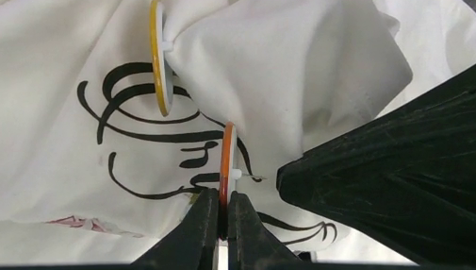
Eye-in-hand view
Query: How far does the camera sit from the point at [7, 97]?
Result: 15.1 cm
Query: Looking at this photo, would you say the point at [241, 74] is nearer to the camera than the point at [24, 239]? Reply YES or NO.
Result: YES
Query: Has the point at [179, 35] got more than 11 cm of space between it and the camera? Reply YES or NO.
Result: YES
Query: Estimate the true distance between the point at [7, 97] and the point at [241, 74].
Result: 8.9 cm
Query: the depth at the point at [316, 193]?
Result: 13.1 cm
Query: In the actual world, the point at [316, 193] is how far from the point at [24, 239]?
Result: 13.3 cm
Query: Measure the point at [70, 37] to the point at [179, 35], straight line.
Result: 4.9 cm
Query: Depth reading at the point at [171, 197]?
Result: 17.4 cm
